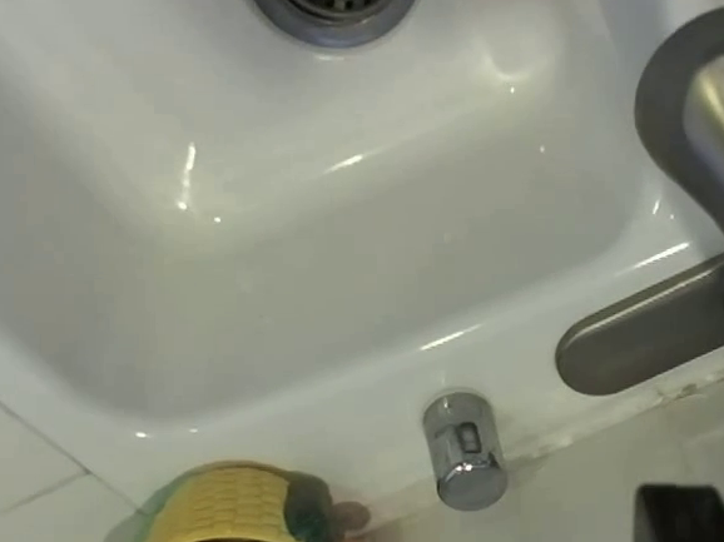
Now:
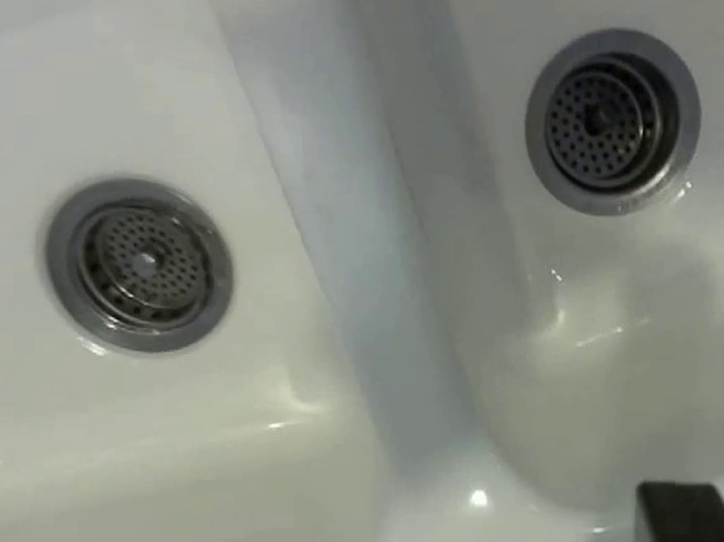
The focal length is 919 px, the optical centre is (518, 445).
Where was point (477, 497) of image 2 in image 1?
out of view
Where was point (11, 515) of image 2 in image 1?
[260, 234]
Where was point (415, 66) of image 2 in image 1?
out of view
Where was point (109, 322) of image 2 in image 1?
[307, 20]
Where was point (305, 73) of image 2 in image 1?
out of view
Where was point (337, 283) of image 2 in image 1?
out of view
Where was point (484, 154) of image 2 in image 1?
out of view
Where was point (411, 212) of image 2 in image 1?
out of view
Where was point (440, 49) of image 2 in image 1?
out of view
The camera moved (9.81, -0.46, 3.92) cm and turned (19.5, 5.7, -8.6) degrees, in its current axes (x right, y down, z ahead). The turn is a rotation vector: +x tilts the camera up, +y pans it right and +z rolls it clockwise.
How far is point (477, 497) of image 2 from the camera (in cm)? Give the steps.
Match in image 1: out of view, so can't triangulate
Depth ≈ 48.2 cm
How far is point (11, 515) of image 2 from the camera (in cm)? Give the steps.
Match in image 1: (260, 234)
Lens distortion: small
Corrected for the turn = (260, 234) rotated by (-19.5, -5.7, 8.6) degrees = (178, 505)
Shift in x = 178 − 11 = 167 px
Pixels from centre = 178 − 518 = -340 px
Depth = (focal length × move right − pixels from centre × move ahead) ÷ shift = (919 × 9.81 − (-340) × 3.92) ÷ 167 = (9015.39 − (-1332.8)) ÷ 167 = 10348.19 ÷ 167 = 62.0 cm
